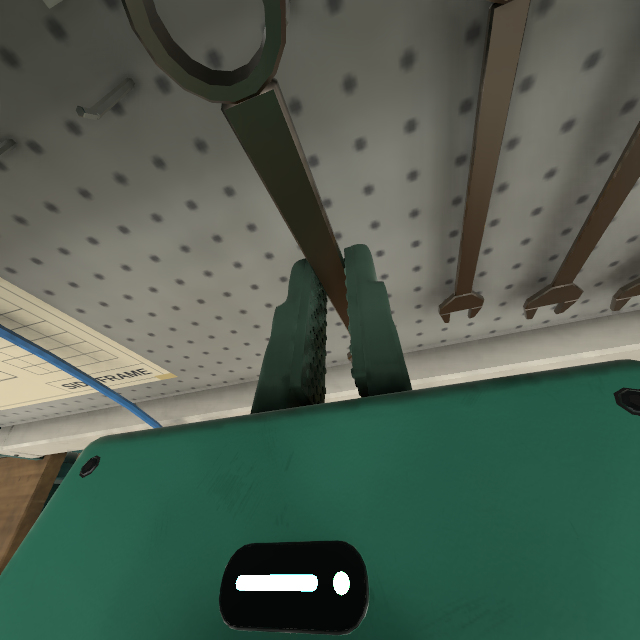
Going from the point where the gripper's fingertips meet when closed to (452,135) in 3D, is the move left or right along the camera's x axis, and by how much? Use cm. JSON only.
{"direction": "right", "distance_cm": 7.3}

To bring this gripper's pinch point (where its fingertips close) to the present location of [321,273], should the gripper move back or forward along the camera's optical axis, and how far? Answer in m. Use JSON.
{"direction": "back", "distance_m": 0.026}

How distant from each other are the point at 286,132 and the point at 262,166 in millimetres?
11

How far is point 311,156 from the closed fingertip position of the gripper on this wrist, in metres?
0.076

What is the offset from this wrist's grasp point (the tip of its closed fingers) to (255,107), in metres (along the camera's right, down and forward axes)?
(-0.021, -0.013, -0.082)

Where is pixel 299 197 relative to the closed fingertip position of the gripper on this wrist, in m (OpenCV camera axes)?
(-0.014, -0.003, -0.061)

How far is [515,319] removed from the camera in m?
0.334

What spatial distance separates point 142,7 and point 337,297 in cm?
10.6

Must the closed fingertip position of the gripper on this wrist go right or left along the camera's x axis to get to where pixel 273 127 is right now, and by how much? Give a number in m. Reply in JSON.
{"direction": "left", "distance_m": 0.018}

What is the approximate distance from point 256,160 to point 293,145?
0.034 ft

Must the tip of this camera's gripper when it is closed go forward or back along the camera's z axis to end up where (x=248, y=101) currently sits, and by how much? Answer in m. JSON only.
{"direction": "back", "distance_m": 0.083}

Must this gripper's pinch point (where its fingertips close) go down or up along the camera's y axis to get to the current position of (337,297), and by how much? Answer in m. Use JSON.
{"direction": "down", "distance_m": 0.022}

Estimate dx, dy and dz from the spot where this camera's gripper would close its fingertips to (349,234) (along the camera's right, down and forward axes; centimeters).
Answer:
(1.6, -3.5, 7.9)

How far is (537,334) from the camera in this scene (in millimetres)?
356

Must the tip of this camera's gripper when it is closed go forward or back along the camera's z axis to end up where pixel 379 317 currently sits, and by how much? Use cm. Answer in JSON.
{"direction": "back", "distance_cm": 6.1}

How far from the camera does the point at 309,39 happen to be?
130mm

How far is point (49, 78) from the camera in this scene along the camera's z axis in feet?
0.450

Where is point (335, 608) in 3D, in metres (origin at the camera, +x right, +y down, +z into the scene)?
(0.002, 0.032, 0.031)

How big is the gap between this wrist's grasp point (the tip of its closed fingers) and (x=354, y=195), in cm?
7.8

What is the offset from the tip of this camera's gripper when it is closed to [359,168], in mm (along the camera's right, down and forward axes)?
(18, -66, 38)
